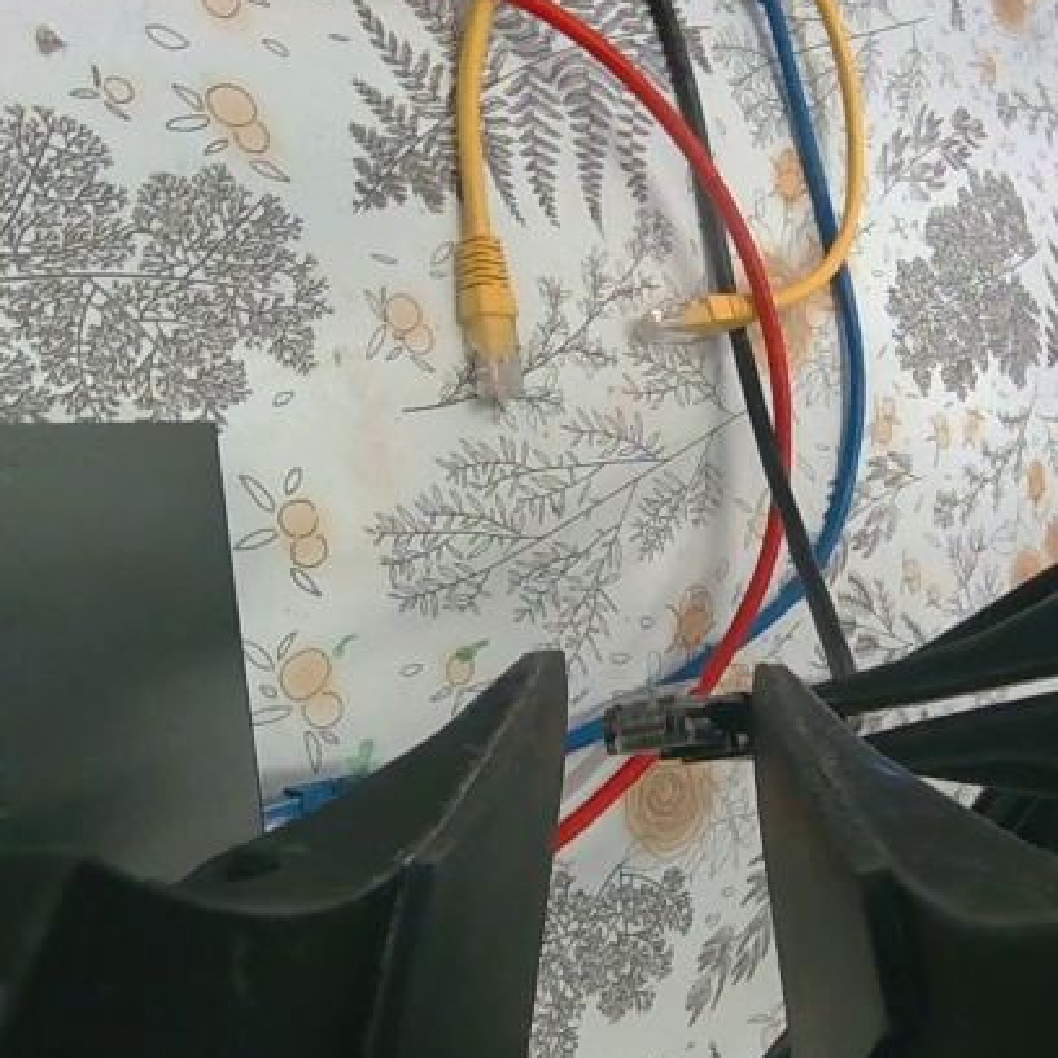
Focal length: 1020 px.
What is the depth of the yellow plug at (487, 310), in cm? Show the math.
Physical size: about 4.4 cm
Edges: (481, 234), (494, 399)
Size in pixels = sqrt((494 - 481)^2 + (399 - 234)^2) = 166 px
Distance = focal length * physical size / size in pixels = 1020 * 4.4 / 166 = 27.0 cm
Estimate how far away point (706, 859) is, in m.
0.334
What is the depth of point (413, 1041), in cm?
6.7
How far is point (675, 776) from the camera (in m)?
0.325
